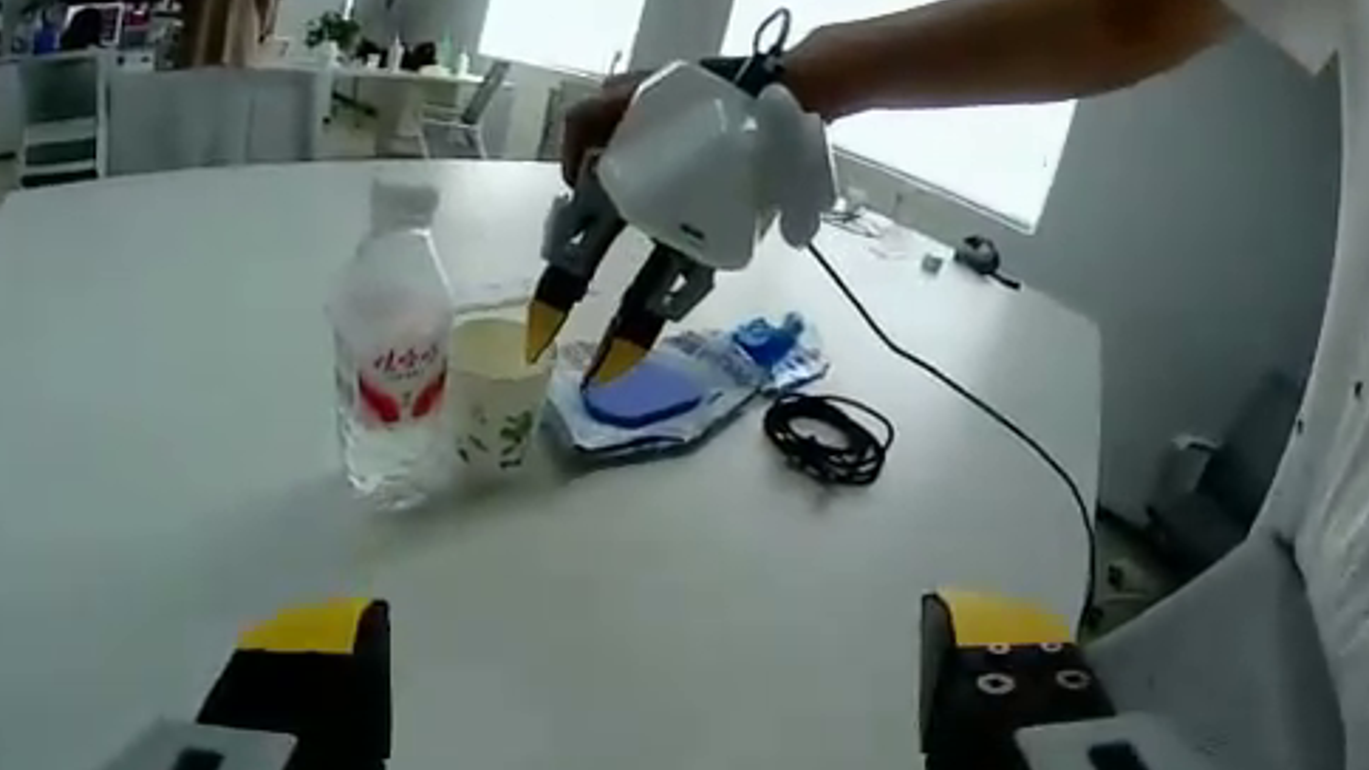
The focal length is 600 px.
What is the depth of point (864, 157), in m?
2.474
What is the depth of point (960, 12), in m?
0.254
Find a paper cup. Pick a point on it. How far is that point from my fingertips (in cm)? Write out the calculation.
Where the fingertips would meet: at (643, 571), depth ≈ 12.4 cm
Paper cup: at (499, 389), depth ≈ 30.9 cm
Forward = object depth - fingertip depth = 30.9 - 12.4 = 18.5 cm
Right of the fingertips ≈ -8.1 cm
Down from the fingertips ≈ -2.5 cm
Distance = √(forward² + right² + down²) = √(18.5² + (-8.1)² + (-2.5)²) = 20.3 cm
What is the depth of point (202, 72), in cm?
76.6
